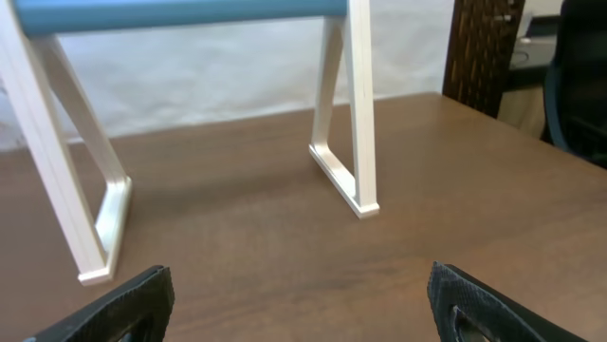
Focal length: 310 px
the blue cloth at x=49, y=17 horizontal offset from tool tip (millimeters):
left: 191
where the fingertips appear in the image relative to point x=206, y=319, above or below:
above
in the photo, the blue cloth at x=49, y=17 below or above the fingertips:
above
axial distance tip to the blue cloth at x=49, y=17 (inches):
7
